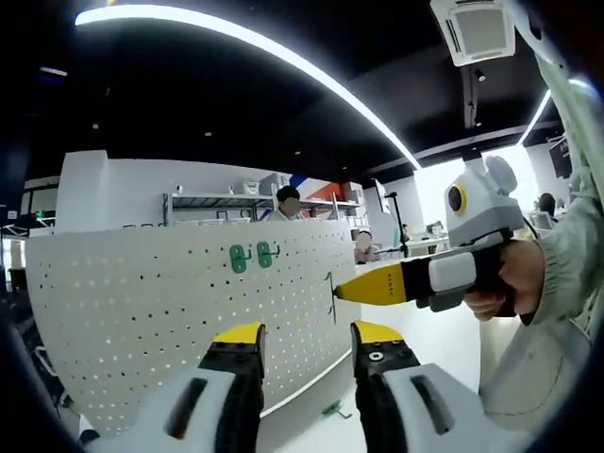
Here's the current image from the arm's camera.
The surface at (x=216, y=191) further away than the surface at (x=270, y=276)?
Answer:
Yep.
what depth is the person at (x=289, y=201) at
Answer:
Approximately 6.0 ft.
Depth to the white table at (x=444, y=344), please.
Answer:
Approximately 1.2 ft.
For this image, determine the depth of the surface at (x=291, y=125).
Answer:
Approximately 8.6 ft.
